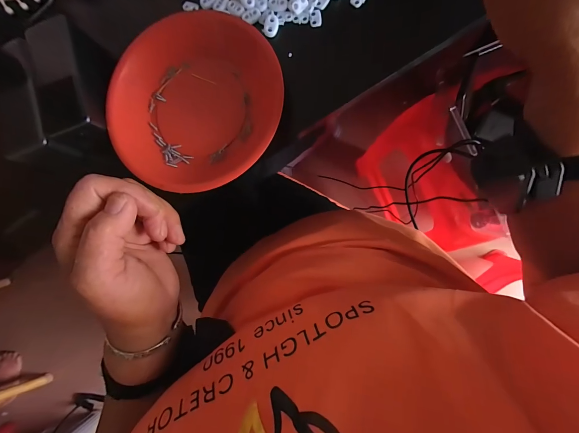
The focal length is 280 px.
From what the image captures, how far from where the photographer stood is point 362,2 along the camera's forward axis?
30.2 cm

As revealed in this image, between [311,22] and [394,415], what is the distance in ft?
1.175

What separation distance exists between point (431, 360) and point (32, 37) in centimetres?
48.7

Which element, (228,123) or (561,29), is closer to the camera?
(561,29)

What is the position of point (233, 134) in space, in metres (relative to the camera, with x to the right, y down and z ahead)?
(-0.063, -0.093, 0.313)

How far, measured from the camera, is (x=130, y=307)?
0.176m

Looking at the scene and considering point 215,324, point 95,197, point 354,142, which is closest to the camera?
point 95,197

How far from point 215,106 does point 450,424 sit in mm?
334

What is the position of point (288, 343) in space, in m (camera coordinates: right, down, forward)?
(0.000, 0.084, 0.180)

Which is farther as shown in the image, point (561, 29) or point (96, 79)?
point (96, 79)

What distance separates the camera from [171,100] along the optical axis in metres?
0.325

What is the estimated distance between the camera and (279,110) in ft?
0.922

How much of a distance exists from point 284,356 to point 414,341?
0.079 metres

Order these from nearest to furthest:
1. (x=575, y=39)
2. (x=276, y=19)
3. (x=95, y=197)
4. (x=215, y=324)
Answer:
(x=575, y=39) → (x=95, y=197) → (x=215, y=324) → (x=276, y=19)

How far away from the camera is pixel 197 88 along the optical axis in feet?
1.059

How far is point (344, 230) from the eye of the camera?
312 millimetres

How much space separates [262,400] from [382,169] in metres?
0.731

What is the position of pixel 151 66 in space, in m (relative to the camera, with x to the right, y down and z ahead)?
(-0.161, -0.177, 0.329)

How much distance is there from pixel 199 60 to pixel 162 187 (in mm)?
158

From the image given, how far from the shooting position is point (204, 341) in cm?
24.7

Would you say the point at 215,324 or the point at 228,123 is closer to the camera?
the point at 215,324

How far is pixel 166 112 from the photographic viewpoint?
32.5 cm

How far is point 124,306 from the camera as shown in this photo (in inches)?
6.80
